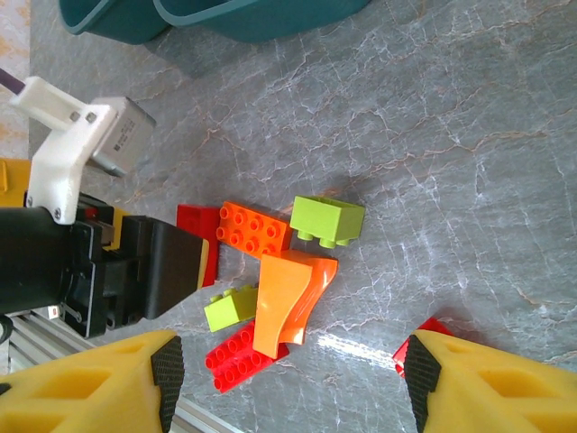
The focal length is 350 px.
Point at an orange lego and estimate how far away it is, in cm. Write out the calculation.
Pixel: (249, 230)
Opposite edges: (246, 252), (260, 213)
Apparent span = √((260 - 246)² + (252 - 213)²) = 41 px
Actual span ≈ 3.0 cm
Depth = focal length × actual span / apparent span = 350 × 3.0 / 41 = 25.6 cm
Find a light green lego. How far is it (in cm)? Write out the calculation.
Pixel: (329, 220)
Opposite edges: (292, 215), (360, 230)
Apparent span = √((360 - 292)² + (230 - 215)²) = 70 px
Actual span ≈ 4.2 cm
Depth = focal length × actual span / apparent span = 350 × 4.2 / 70 = 21.0 cm
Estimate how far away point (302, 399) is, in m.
0.24
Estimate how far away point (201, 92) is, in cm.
30.5
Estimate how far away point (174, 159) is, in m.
0.33
